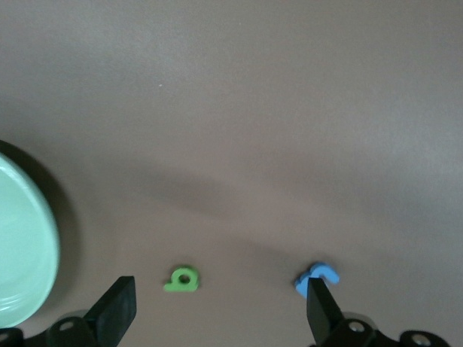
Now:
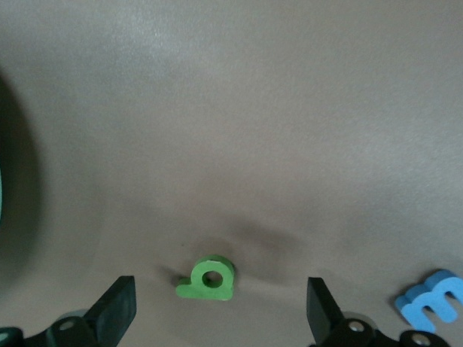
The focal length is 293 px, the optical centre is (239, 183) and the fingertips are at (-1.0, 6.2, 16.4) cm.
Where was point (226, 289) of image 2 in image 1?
[193, 284]
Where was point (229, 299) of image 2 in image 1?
[195, 290]
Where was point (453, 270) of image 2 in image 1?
[324, 261]
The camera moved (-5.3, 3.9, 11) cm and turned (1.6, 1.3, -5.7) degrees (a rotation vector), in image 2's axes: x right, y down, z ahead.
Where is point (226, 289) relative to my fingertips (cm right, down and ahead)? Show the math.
Match in image 1: (193, 284)
Lens distortion: small
Without the rotation = (193, 284) rotated by (-1.6, -1.3, 5.7) degrees = (175, 288)
Shift in x = 175 - 226 = -51 px
Pixels from centre = 175 - 239 = -64 px
Depth = (focal length · move right - pixels from centre · move ahead) / shift = (293 · (-5.3) - (-64) · 11) / (-51) = (-1552.9 - (-704)) / (-51) = -848.9 / (-51) = 16.6 cm
Right of the camera = (x - centre x) · depth / focal length = (226 - 239) · 16.6 / 293 = -0.7 cm
Down from the camera = (y - centre y) · depth / focal length = (289 - 183) · 16.6 / 293 = 6.0 cm
From the fingertips = (right, down, depth) - fingertips = (-0.7, 6.0, 16.6) - (-1.0, 6.2, 16.4) = (0.3, -0.2, 0.2) cm
If I closed now, would that point be between the fingertips? yes
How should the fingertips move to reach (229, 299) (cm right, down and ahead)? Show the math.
Match in image 1: (195, 290)
Lens distortion: small
Without the rotation = (195, 290) rotated by (-1.6, -1.3, 5.7) degrees = (177, 294)
Shift in x = 177 - 229 = -52 px
Pixels from centre = 177 - 239 = -62 px
Depth = (focal length · move right - pixels from centre · move ahead) / shift = (293 · (-5.3) - (-62) · 11) / (-52) = (-1552.9 - (-682)) / (-52) = -870.9 / (-52) = 16.7 cm
Right of the camera = (x - centre x) · depth / focal length = (229 - 239) · 16.7 / 293 = -0.6 cm
Down from the camera = (y - centre y) · depth / focal length = (299 - 183) · 16.7 / 293 = 6.6 cm
From the fingertips = (right, down, depth) - fingertips = (-0.6, 6.6, 16.7) - (-1.0, 6.2, 16.4) = (0.4, 0.4, 0.3) cm
If I closed now, would that point be between the fingertips? yes
